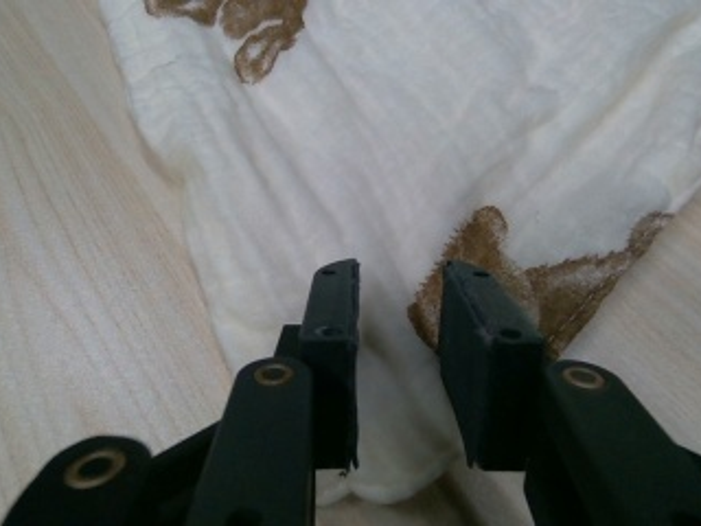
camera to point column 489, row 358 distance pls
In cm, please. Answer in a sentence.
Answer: From the lens, point column 489, row 358 is about 6.8 centimetres away.
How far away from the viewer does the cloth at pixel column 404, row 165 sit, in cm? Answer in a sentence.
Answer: Seen from the camera, the cloth at pixel column 404, row 165 lies at a depth of 13.2 centimetres.
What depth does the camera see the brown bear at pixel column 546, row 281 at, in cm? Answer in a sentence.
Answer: The distance between the lens and the brown bear at pixel column 546, row 281 is 11.8 centimetres.
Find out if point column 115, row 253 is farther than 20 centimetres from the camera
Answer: No
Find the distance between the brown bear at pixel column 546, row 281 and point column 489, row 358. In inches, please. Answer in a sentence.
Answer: The 3D distance between the brown bear at pixel column 546, row 281 and point column 489, row 358 comes to 2.3 inches.
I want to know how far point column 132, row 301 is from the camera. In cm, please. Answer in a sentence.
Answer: The distance from the camera to point column 132, row 301 is 12.2 centimetres.
